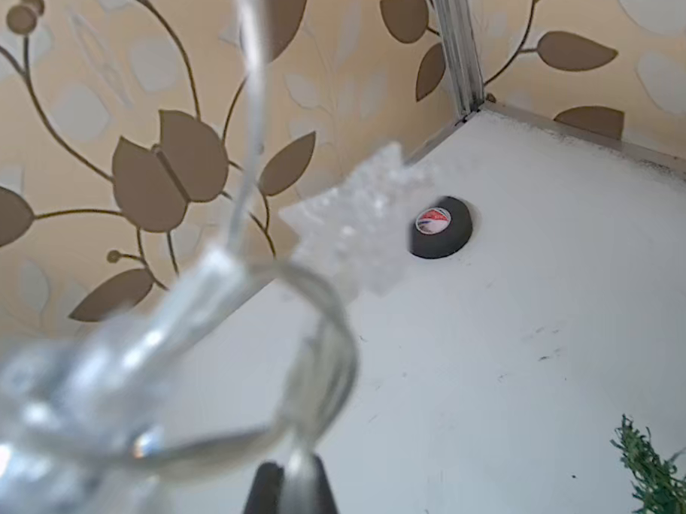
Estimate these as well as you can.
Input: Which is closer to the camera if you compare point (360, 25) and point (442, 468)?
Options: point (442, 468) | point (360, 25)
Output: point (442, 468)
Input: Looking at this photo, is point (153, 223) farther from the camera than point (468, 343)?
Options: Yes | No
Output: Yes
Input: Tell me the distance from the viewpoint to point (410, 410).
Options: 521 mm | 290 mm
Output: 521 mm
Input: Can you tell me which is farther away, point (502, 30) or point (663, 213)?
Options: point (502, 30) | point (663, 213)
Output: point (502, 30)
